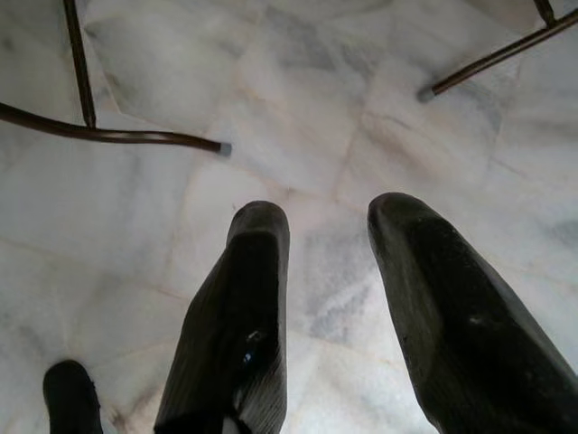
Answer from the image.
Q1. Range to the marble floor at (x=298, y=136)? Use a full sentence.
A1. Along the camera's viewing axis, the marble floor at (x=298, y=136) is 74.8 centimetres out.

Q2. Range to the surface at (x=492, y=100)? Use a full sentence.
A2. Along the camera's viewing axis, the surface at (x=492, y=100) is 81.5 centimetres out.

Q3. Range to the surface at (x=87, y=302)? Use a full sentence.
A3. Along the camera's viewing axis, the surface at (x=87, y=302) is 64.0 centimetres out.

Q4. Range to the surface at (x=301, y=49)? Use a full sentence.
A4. Along the camera's viewing axis, the surface at (x=301, y=49) is 80.9 centimetres out.

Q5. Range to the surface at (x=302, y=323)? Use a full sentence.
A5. Along the camera's viewing axis, the surface at (x=302, y=323) is 66.9 centimetres out.

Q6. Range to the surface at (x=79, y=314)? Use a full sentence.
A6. Along the camera's viewing axis, the surface at (x=79, y=314) is 63.6 centimetres out.

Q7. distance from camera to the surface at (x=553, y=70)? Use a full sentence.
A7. From where the picture was taken, the surface at (x=553, y=70) is about 84.5 centimetres away.

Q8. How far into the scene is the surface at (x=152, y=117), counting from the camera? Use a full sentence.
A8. The photo places the surface at (x=152, y=117) at a depth of 74.3 centimetres.

